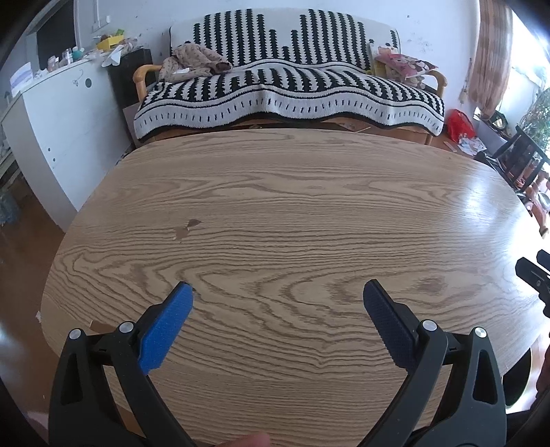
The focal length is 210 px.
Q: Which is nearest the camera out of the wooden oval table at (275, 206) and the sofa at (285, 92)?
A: Pretty sure it's the wooden oval table.
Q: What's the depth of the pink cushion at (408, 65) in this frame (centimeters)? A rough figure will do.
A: It's 78 centimeters away.
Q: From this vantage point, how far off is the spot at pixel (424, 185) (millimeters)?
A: 317 millimeters.
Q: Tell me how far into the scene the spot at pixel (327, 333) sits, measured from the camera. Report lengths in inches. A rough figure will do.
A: It's 7 inches away.
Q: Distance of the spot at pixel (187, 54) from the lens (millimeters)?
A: Estimated at 852 millimeters.
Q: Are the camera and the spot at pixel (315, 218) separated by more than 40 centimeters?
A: no
